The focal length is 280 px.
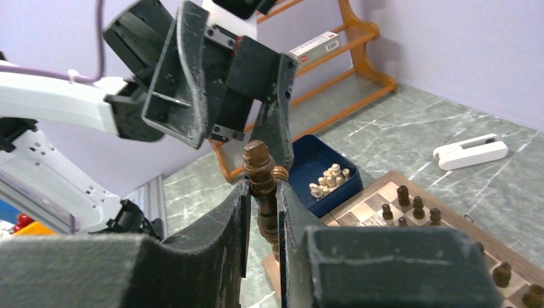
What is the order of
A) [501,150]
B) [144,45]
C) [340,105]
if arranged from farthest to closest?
1. [340,105]
2. [501,150]
3. [144,45]

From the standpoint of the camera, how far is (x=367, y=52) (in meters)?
0.815

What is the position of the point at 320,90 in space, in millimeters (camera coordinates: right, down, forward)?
(130, -187, 833)

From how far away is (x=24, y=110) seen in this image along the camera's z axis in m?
0.343

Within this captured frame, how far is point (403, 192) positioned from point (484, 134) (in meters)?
0.235

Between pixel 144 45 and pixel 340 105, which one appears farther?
pixel 340 105

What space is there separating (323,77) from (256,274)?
60.0 centimetres

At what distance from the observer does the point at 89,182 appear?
484mm

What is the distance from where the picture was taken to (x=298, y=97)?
85.3cm

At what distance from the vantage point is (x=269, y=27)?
73.4 cm

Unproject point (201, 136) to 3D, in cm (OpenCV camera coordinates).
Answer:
(-4.7, -1.0, 17.3)

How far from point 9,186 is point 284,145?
0.775m

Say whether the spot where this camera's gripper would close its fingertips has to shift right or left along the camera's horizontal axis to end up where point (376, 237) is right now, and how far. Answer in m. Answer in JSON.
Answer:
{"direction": "right", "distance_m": 0.018}

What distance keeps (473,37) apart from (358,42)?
0.232m

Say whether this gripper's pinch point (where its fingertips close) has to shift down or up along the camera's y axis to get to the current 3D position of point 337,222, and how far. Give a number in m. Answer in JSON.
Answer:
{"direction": "down", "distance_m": 0.100}

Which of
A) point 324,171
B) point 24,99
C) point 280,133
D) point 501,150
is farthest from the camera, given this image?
point 324,171

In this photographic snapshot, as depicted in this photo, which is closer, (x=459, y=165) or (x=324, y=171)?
(x=459, y=165)

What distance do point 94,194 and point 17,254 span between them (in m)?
0.541

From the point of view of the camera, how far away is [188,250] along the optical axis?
42mm

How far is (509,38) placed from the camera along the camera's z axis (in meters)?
0.450

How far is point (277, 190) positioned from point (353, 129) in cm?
57.7

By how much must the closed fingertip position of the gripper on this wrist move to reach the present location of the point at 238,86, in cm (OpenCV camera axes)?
(-3.0, -7.9, 10.6)

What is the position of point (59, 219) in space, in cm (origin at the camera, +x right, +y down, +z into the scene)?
(-54.7, 16.8, 69.1)

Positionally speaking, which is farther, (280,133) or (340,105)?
(340,105)

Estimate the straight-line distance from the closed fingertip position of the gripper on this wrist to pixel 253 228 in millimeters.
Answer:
437

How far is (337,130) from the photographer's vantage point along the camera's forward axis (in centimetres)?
69.5

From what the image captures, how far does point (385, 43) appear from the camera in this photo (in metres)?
0.727
